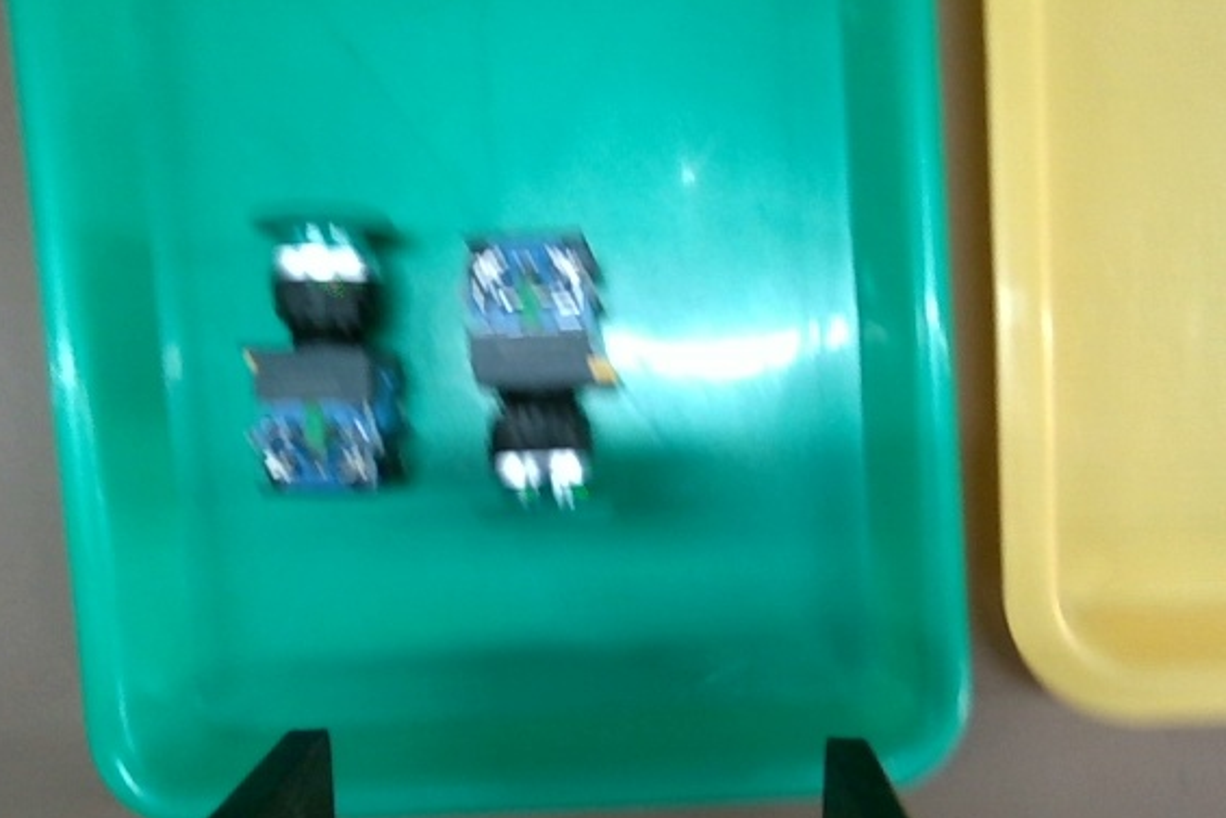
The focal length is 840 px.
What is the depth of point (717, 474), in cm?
25.4
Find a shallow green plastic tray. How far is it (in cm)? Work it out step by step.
Pixel: (710, 100)
Edge pixels: (53, 379), (948, 338)
Apparent span = sqrt((948 - 53)^2 + (379 - 338)^2) = 896 px
Physical span ≈ 24.8 cm
Depth = focal length * physical span / apparent span = 840 * 24.8 / 896 = 23.2 cm
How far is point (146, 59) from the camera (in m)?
0.253
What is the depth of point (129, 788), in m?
0.240
